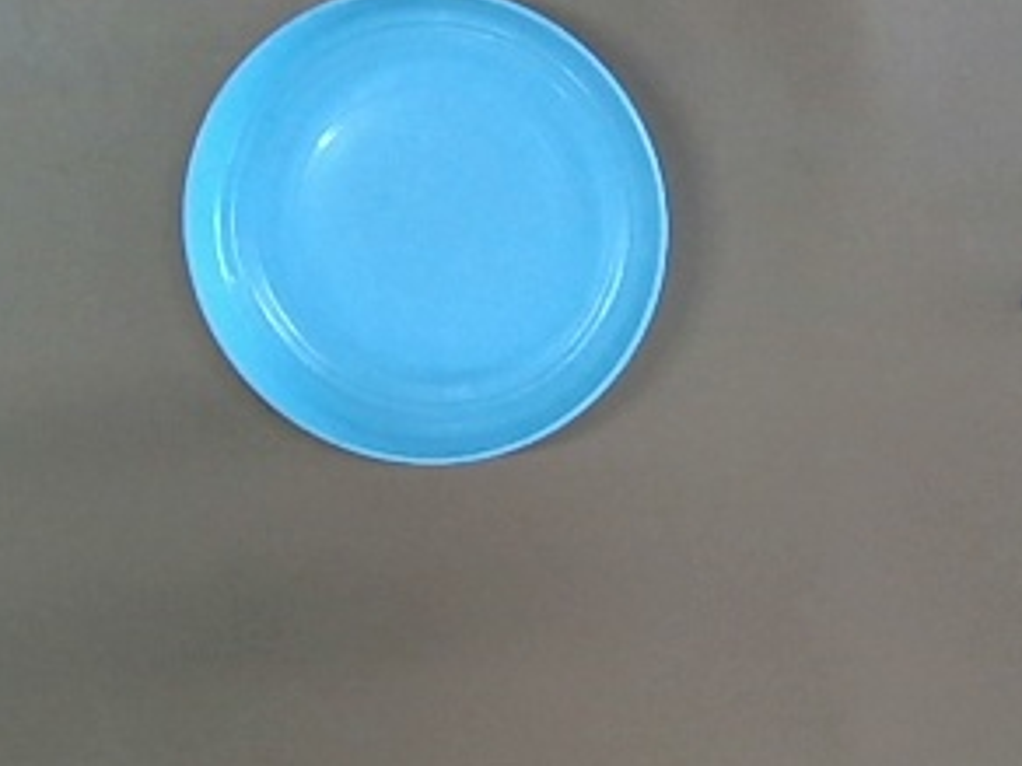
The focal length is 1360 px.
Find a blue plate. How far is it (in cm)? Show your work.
Pixel: (425, 218)
Opposite edges: (254, 53), (596, 394)
Span in the image = sqrt((596 - 254)^2 + (394 - 53)^2) = 483 px
Physical span: about 19.6 cm
Distance = focal length * physical span / span in the image = 1360 * 19.6 / 483 = 55.2 cm
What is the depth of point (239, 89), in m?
0.547
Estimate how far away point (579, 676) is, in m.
0.612
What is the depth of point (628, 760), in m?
0.619
